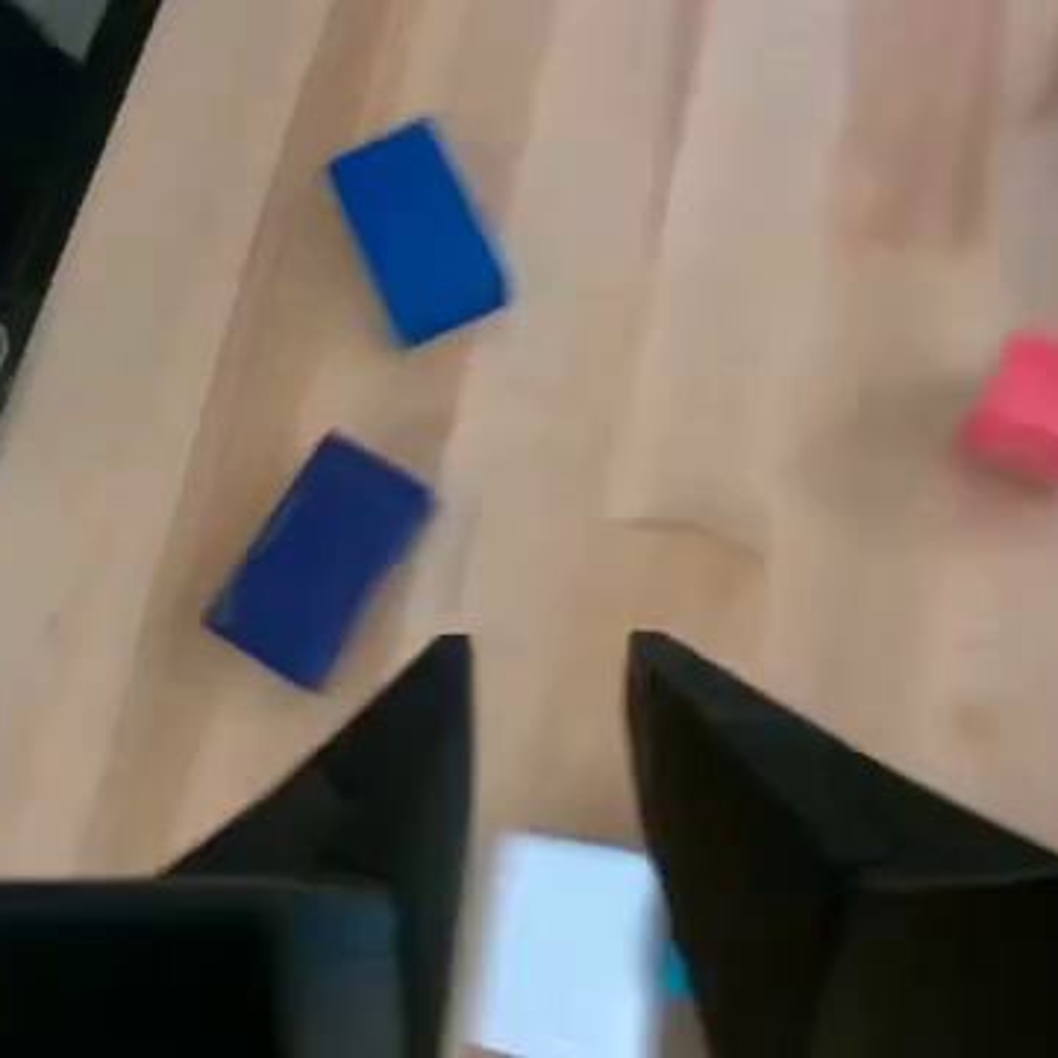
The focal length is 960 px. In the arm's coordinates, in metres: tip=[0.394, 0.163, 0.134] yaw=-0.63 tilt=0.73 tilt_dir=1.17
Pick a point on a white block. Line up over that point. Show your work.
White block: pixel (556, 941)
Spot straight below the gripper: (628, 784)
Error right in the image ~ -0.015 m
Error up in the image ~ -0.035 m
Image right, in the arm's axes = (cos(yaw), sin(yaw)) = (cos(-0.63), sin(-0.63)) = (0.808, -0.589)
Image up, in the arm's axes = (-sin(yaw), cos(yaw)) = (0.589, 0.808)
Move = error right * image right + error up * image up = -0.015 * (0.808, -0.589) + (-0.035) * (0.589, 0.808) = (-0.033, -0.019) m
Target = tip + move = (0.394, 0.163) + (-0.033, -0.019) = (0.361, 0.144) m
Distance to move = sqrt((-0.033)**2 + (-0.019)**2) = 0.038 m
Lined up already (within 0.02 m)? 0.038 >= 0.02, so no
